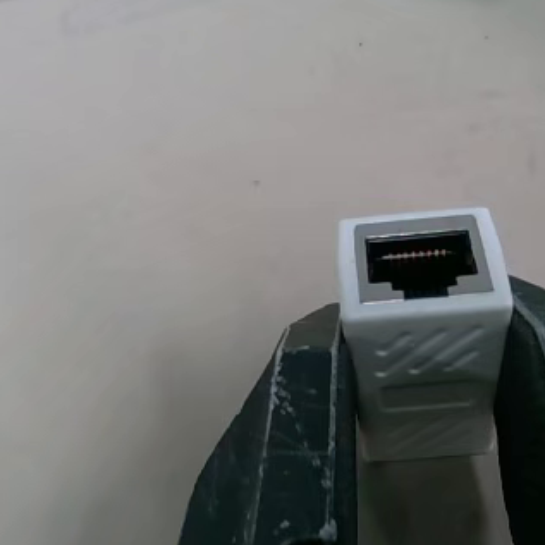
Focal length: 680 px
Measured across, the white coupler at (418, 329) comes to 2.0 cm.
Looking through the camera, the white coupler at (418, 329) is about 8.1 cm away.
